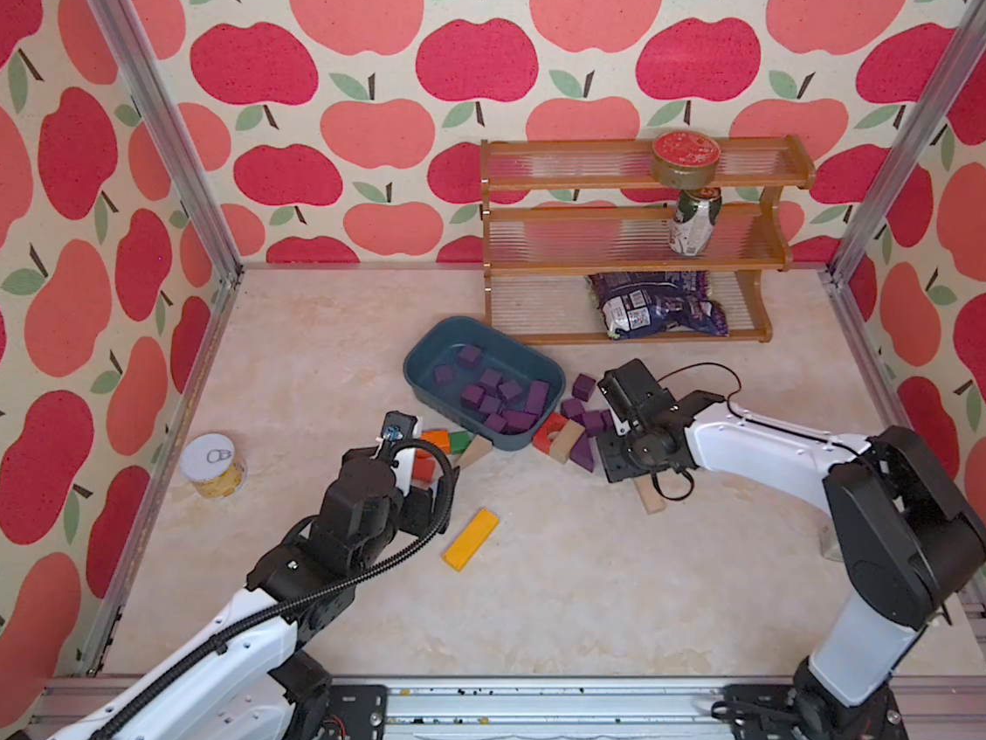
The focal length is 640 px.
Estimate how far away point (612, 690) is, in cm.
78.8
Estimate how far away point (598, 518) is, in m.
0.918
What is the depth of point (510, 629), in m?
0.824
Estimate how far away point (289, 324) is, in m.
1.153
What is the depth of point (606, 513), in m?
0.921
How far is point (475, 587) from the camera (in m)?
0.863
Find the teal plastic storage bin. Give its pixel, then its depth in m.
(474, 376), 1.047 m
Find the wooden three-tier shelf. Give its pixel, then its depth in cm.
(586, 240), 121.7 cm
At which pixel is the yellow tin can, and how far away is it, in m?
(212, 463), 0.908 m
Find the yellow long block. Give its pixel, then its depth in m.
(474, 535), 0.896 m
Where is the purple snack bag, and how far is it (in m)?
(631, 302), 1.077 m
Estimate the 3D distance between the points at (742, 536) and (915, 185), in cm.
65.0
